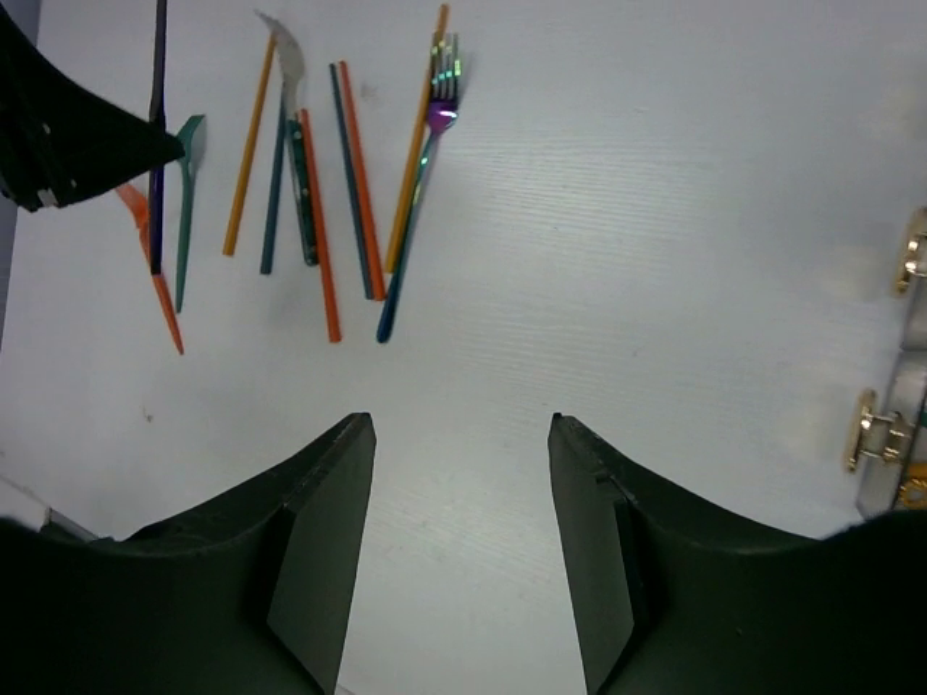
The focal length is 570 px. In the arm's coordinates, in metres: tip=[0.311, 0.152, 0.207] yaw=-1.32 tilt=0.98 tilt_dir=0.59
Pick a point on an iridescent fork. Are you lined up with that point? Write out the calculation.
Iridescent fork: pixel (445, 58)
Going straight down, the gripper lands at: (623, 393)
Error right in the image: about -0.113 m
Error up in the image: about 0.227 m
Image right, in the arm's axes = (cos(yaw), sin(yaw)) = (cos(-1.32), sin(-1.32)) = (0.248, -0.969)
Image up, in the arm's axes = (-sin(yaw), cos(yaw)) = (0.969, 0.248)
Move = error right * image right + error up * image up = -0.113 * (0.248, -0.969) + 0.227 * (0.969, 0.248) = (0.192, 0.166) m
New position = tip + move = (0.311, 0.152) + (0.192, 0.166) = (0.503, 0.318) m
Length of the move = sqrt(0.192^2 + 0.166^2) = 0.254 m
Lined up (within 0.02 m)? 0.254 >= 0.02, so no
